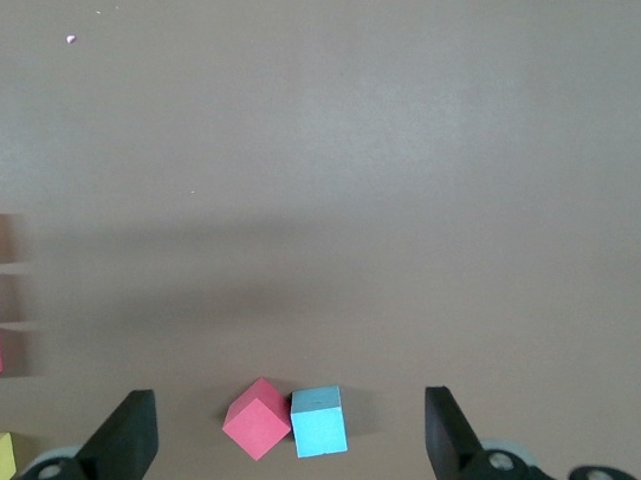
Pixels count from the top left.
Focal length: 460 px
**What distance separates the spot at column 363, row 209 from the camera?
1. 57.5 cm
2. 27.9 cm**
1.

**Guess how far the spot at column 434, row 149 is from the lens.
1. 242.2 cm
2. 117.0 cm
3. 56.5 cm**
3.

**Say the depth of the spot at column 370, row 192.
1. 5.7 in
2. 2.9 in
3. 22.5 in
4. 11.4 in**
3.

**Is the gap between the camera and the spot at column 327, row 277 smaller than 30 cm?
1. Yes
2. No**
2.

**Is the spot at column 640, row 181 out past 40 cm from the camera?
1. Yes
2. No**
1.

